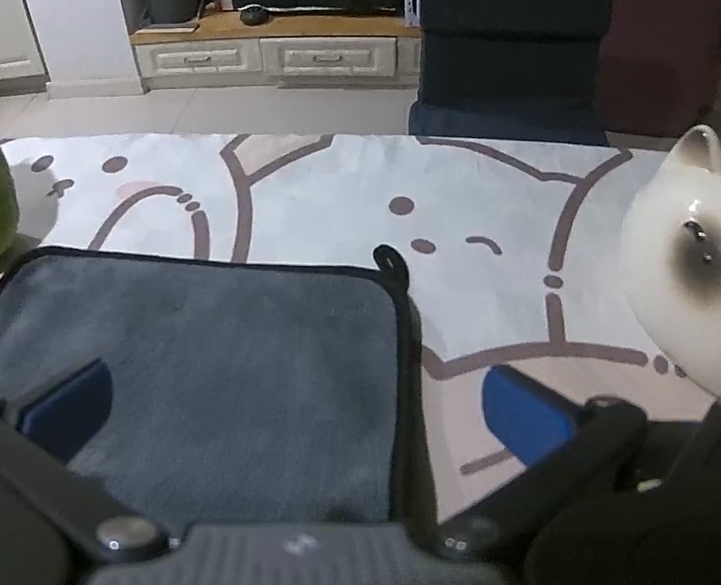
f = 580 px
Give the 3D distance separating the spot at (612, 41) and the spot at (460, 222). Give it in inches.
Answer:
58.1 inches
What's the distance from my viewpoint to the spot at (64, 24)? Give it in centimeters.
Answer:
184.3 centimeters
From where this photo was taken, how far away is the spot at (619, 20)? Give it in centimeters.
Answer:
146.0 centimeters
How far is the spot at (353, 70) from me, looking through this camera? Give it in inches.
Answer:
77.1 inches
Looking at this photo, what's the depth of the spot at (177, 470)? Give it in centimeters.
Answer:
27.2 centimeters
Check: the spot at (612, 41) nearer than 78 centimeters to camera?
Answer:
no
